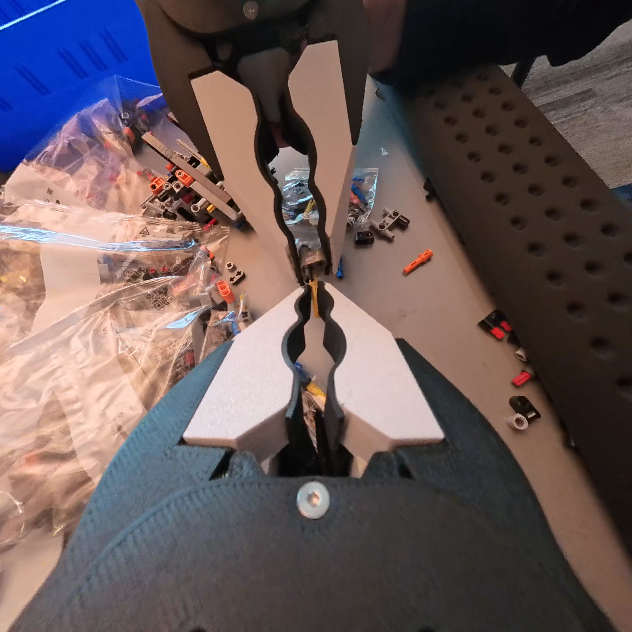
Out of pixel <495, 343> and pixel <177, 271>, the one further from the camera is pixel <177, 271>.
Along the camera's viewing axis, pixel <558, 452> is 152 millimetres out.
The estimated depth of pixel <59, 458> from the camera is 155 millimetres.
Pixel <19, 374> and pixel <139, 384> sit about 70 millimetres from each other.
